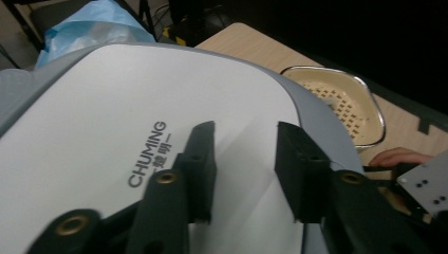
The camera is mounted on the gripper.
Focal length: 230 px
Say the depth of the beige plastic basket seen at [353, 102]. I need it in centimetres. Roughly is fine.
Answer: 35 cm
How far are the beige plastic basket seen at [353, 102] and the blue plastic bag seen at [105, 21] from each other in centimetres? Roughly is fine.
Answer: 34 cm
